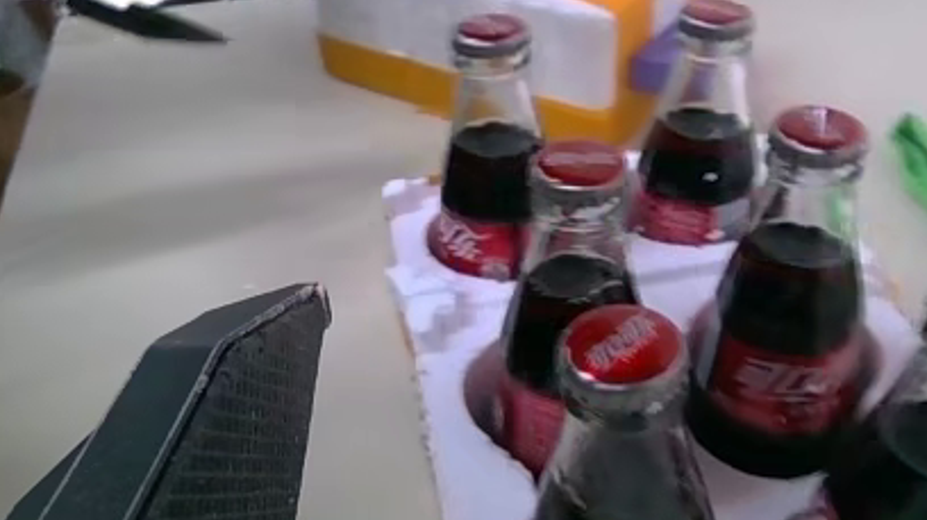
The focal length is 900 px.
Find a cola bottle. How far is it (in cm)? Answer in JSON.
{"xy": [480, 225], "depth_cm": 35.0}
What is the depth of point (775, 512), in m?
0.27
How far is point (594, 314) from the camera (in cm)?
19.3
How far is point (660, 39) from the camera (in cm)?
60.9
